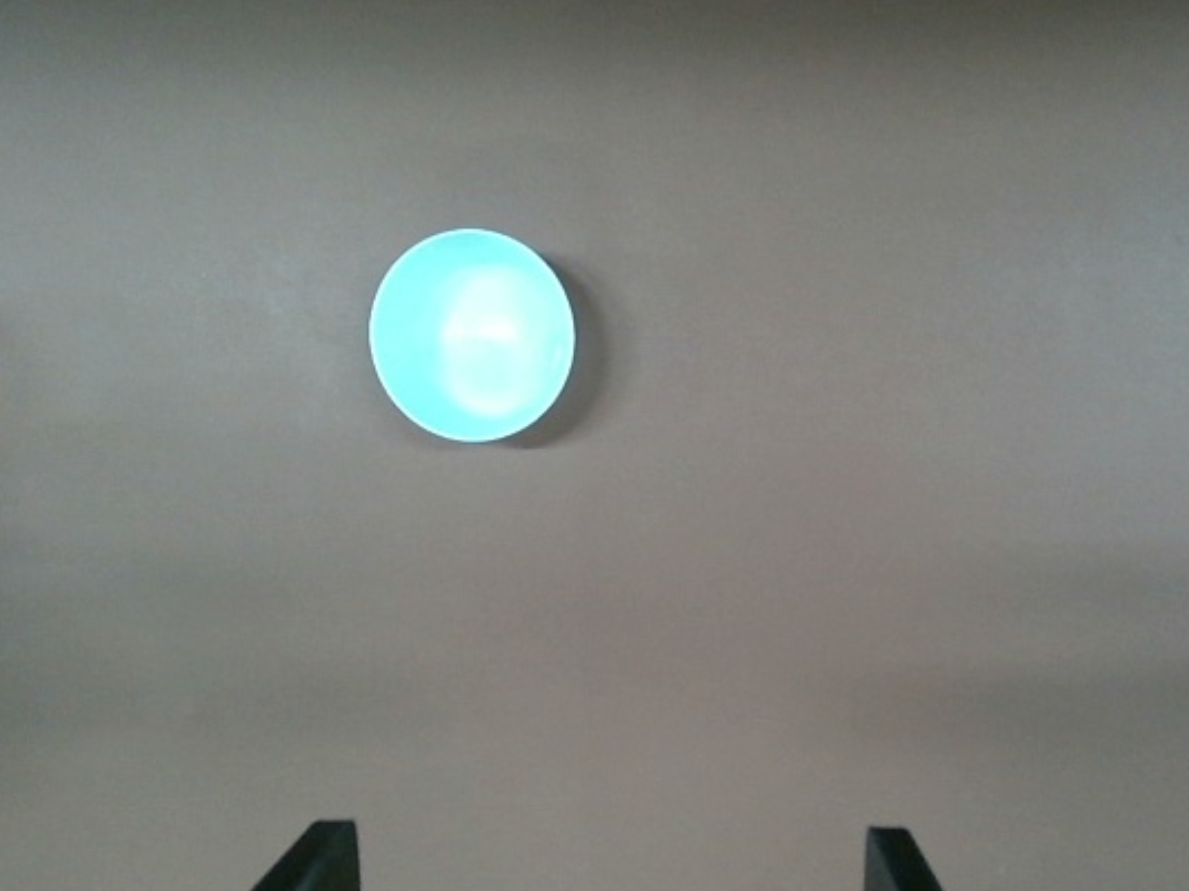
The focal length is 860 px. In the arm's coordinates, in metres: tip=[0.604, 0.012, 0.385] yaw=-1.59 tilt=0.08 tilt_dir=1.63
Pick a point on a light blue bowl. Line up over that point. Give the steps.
Light blue bowl: at (472, 316)
Going straight down, the gripper lands at: (703, 551)
Offset right in the image ≈ -0.141 m
Offset up in the image ≈ 0.147 m
Image right, in the arm's axes = (cos(yaw), sin(yaw)) = (cos(-1.59), sin(-1.59)) = (-0.019, -1.000)
Image up, in the arm's axes = (-sin(yaw), cos(yaw)) = (1.000, -0.019)
Move = offset right * image right + offset up * image up = -0.141 * (-0.019, -1.000) + 0.147 * (1.000, -0.019) = (0.150, 0.138) m
Target = tip + move = (0.604, 0.012) + (0.150, 0.138) = (0.754, 0.150) m
Length of the move = sqrt(0.150^2 + 0.138^2) = 0.204 m
Lined up before the move (within 0.02 m)? 0.204 >= 0.02, so no
